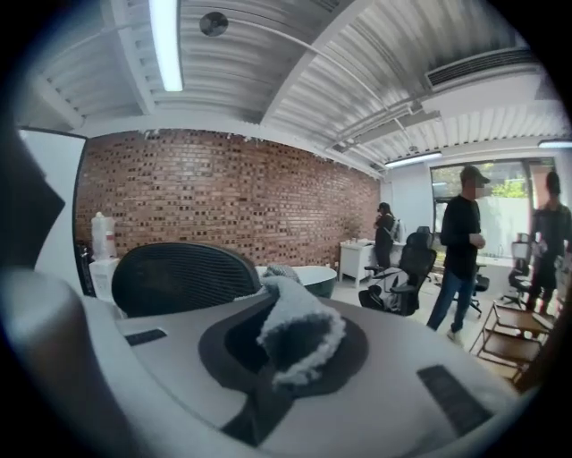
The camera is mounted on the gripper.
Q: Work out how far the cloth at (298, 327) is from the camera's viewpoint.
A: Roughly 0.067 m
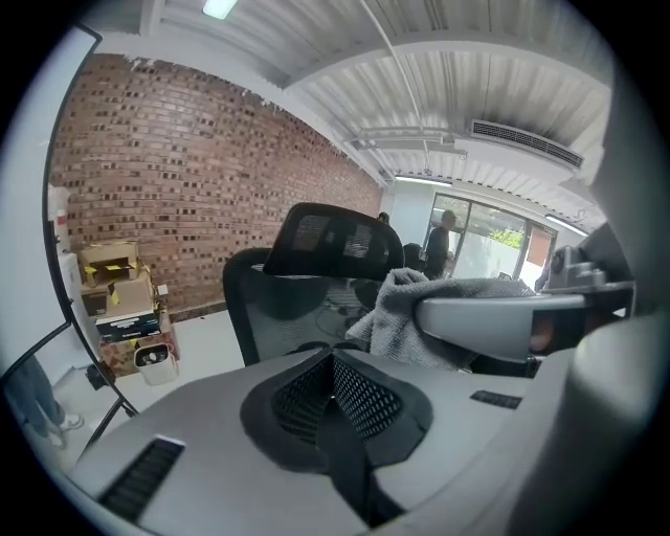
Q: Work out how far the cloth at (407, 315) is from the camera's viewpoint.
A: Roughly 0.103 m
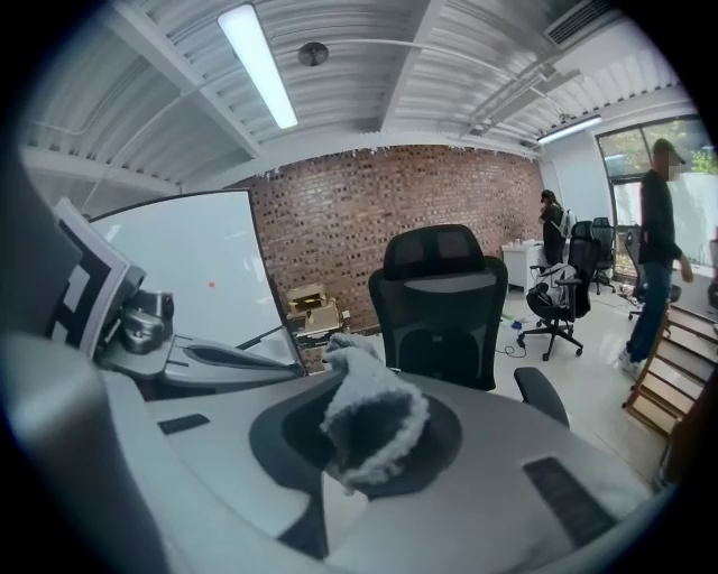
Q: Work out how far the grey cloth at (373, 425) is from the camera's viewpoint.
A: Roughly 0.063 m
